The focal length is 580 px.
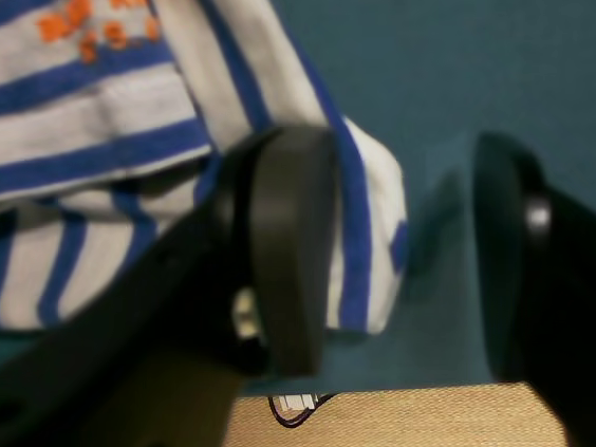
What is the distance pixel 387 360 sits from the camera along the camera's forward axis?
0.147m

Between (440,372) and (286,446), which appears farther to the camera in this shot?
(286,446)

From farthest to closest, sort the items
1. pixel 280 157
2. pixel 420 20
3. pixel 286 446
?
1. pixel 286 446
2. pixel 420 20
3. pixel 280 157

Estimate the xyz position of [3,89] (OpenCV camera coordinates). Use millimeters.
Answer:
(-64, -30, 141)

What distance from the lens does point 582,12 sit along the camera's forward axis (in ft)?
0.357

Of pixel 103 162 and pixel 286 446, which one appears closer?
pixel 103 162

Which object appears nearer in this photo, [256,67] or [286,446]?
[256,67]

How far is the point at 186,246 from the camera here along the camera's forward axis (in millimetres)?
87

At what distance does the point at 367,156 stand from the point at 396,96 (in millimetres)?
18

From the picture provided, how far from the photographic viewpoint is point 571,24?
11.0 cm

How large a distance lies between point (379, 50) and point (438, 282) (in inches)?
2.20

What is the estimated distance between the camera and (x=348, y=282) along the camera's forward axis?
118 millimetres

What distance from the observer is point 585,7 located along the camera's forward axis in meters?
0.108

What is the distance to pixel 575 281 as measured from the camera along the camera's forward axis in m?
0.073

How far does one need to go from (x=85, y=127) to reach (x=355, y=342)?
80mm

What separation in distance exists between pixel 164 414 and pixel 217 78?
0.074m

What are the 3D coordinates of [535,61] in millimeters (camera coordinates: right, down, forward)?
(50, -34, 115)

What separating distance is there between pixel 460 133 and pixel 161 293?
2.99 inches

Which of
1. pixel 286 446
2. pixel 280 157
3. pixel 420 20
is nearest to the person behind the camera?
pixel 280 157

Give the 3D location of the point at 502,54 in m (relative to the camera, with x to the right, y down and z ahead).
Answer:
(0.043, -0.036, 0.116)

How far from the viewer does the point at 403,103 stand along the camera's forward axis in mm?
125

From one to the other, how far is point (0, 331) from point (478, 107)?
133mm

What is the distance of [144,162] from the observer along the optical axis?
0.131 metres
